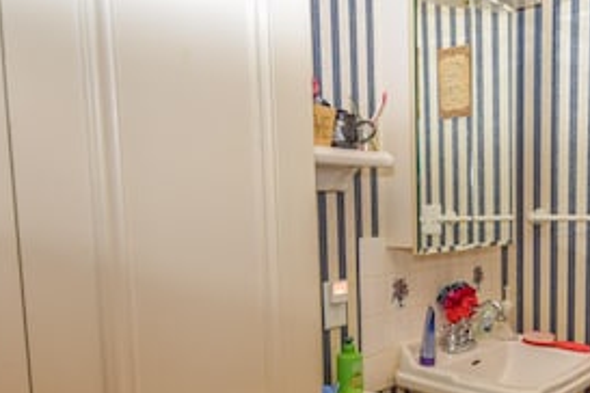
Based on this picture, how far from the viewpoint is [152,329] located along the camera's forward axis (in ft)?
2.58

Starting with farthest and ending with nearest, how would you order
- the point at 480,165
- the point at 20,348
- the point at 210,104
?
the point at 480,165 > the point at 210,104 > the point at 20,348

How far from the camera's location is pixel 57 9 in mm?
741

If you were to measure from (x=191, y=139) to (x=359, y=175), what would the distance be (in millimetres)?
879

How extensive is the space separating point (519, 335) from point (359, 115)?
1.02 meters

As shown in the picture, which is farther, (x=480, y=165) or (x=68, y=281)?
(x=480, y=165)

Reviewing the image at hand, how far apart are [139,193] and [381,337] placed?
1.06m

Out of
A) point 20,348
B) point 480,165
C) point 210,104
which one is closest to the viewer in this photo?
point 20,348

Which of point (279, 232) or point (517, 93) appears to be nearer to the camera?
point (279, 232)

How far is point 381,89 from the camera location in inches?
67.2

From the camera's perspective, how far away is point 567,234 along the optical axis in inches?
77.5

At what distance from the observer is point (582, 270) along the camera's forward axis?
193 centimetres

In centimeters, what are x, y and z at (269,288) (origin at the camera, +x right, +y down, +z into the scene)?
(-3, 14, 91)

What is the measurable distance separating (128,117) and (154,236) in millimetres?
144

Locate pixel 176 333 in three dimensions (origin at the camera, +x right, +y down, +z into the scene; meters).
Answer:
(-0.15, 0.18, 0.80)

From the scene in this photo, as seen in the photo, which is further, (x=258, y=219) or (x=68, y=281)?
(x=258, y=219)

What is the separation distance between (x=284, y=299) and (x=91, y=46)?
415mm

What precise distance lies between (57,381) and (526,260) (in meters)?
1.76

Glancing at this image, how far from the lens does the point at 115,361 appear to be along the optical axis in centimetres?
75

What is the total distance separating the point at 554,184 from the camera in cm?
201

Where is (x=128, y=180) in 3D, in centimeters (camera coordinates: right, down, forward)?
(-19, -1, 78)

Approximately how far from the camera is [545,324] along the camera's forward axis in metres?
2.03

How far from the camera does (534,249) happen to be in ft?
6.76
